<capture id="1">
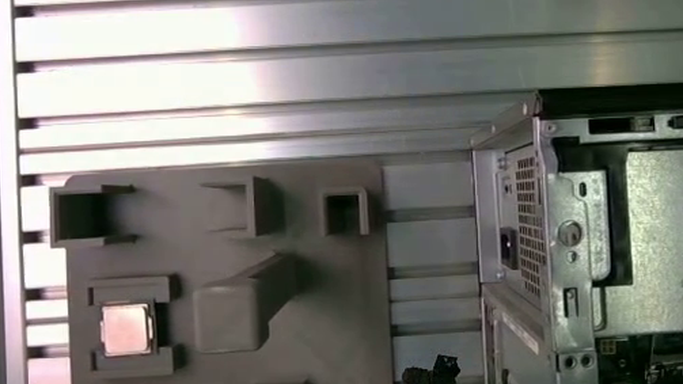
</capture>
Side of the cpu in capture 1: left.
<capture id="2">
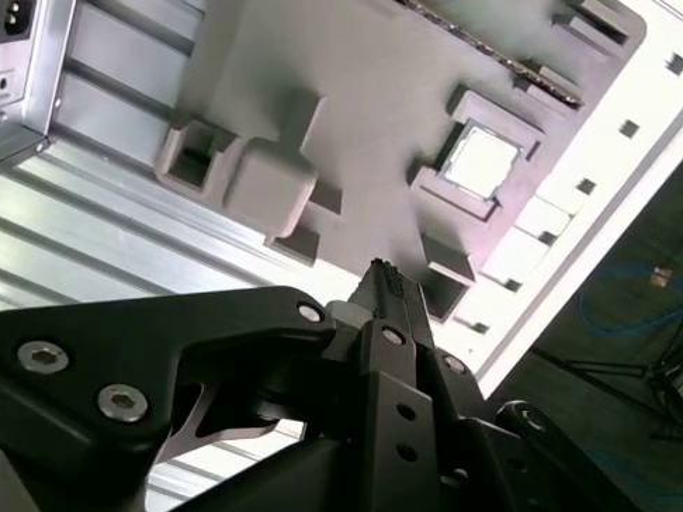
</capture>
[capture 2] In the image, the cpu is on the right.
